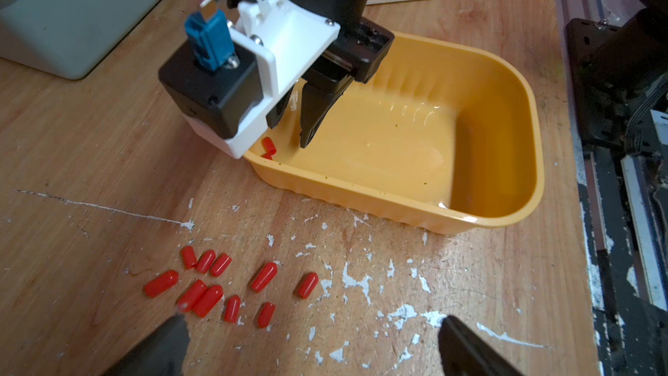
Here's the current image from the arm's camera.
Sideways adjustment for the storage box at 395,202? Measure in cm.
right by 6.2
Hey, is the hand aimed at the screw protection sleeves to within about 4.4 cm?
no
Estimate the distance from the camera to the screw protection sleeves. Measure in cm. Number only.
20.6
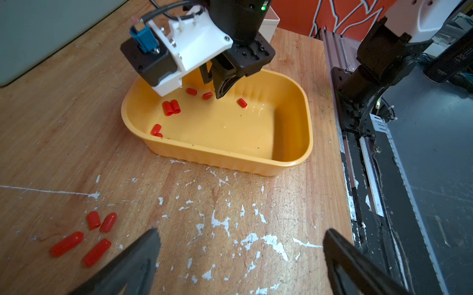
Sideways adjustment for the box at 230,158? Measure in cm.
left by 1.0
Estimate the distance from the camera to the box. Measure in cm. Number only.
19.6
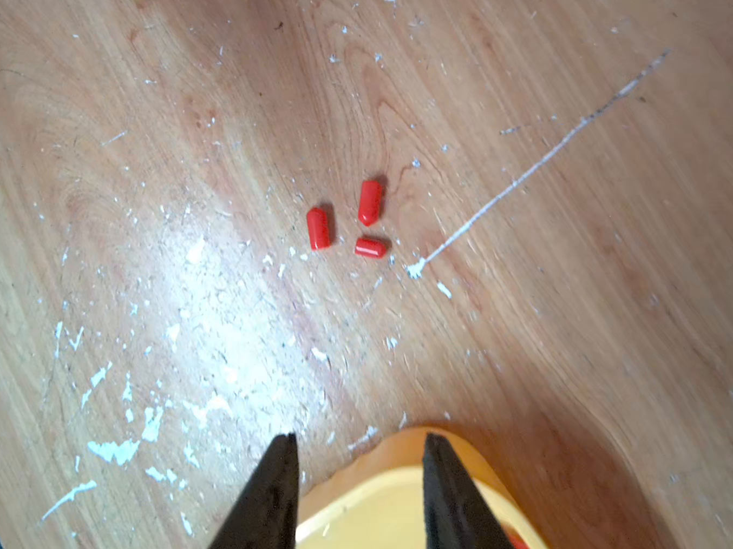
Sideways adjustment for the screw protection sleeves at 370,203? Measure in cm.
left by 0.2
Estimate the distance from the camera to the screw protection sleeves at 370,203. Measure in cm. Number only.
21.3
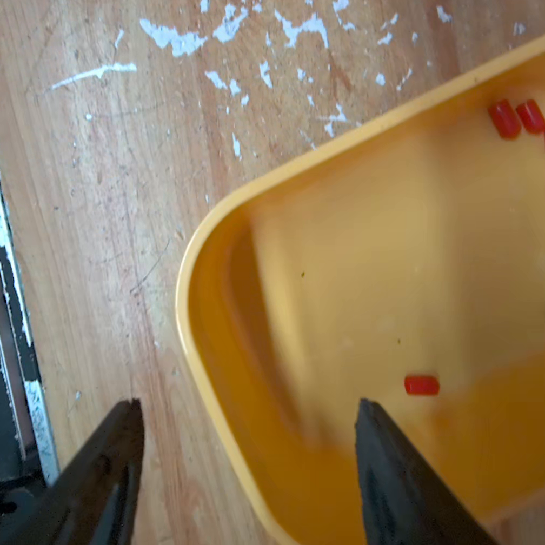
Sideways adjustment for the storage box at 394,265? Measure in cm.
right by 7.9
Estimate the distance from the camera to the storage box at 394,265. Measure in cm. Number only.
21.4
